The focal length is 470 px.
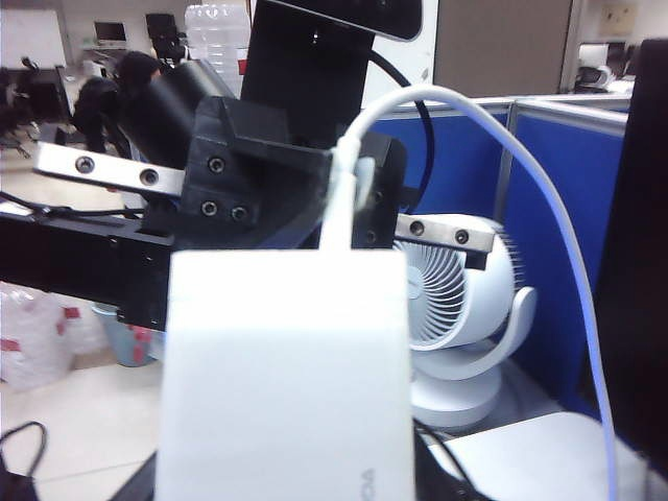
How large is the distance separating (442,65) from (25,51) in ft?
14.26

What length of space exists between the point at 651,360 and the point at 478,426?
0.34 metres

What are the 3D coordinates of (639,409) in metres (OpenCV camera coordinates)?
(0.276, 0.148, 0.439)

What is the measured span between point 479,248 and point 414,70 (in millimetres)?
1401

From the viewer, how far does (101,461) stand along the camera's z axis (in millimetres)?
1413

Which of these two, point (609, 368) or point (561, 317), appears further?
point (561, 317)

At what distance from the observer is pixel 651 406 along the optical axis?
42.4 cm

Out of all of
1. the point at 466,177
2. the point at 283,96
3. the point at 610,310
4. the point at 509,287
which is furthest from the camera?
the point at 466,177

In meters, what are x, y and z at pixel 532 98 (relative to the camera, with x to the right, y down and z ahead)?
(0.296, -0.230, 0.731)

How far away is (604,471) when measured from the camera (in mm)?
617

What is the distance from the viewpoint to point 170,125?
23.6 cm

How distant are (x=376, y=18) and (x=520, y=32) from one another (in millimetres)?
1590

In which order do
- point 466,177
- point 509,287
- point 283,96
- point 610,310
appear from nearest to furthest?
point 283,96
point 610,310
point 509,287
point 466,177

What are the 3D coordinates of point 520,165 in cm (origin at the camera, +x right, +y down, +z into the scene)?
(27.5, -12.7, 72.7)

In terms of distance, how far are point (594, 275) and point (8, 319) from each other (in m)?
1.70

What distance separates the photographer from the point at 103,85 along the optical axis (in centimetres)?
209.9

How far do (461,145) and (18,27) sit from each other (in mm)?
4951

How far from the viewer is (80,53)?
4.54 m

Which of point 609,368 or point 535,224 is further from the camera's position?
point 535,224

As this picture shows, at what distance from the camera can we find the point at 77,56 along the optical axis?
14.897 feet

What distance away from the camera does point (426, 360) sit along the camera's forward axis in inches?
28.74

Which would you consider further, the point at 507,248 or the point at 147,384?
the point at 147,384

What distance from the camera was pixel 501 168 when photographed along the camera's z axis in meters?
0.76
